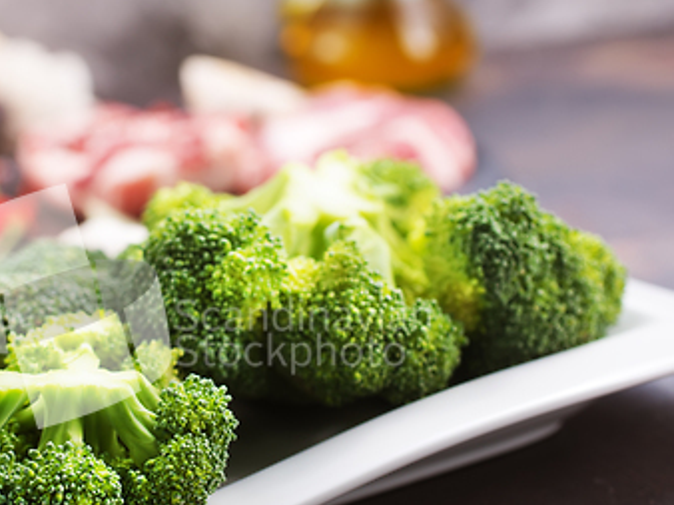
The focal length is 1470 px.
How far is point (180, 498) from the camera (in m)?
0.337
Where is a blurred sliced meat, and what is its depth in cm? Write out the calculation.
Position in the image: (242, 138)
Edges: (18, 154), (461, 122)
Size in the image = √((461 - 18)² + (154 - 122)²) = 444 px
Actual size ≈ 17.8 cm
Depth = focal length · actual size / size in the image = 1470 · 17.8 / 444 = 58.9 cm
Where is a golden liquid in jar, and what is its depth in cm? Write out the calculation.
Position in the image: (377, 40)
Edges: (282, 38), (473, 42)
Size in the image = √((473 - 282)² + (42 - 38)²) = 191 px
Actual size ≈ 9.3 cm
Depth = focal length · actual size / size in the image = 1470 · 9.3 / 191 = 71.6 cm
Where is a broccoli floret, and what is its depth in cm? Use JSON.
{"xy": [32, 450], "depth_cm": 34.4}
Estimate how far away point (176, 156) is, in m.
0.569
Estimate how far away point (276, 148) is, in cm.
57.9
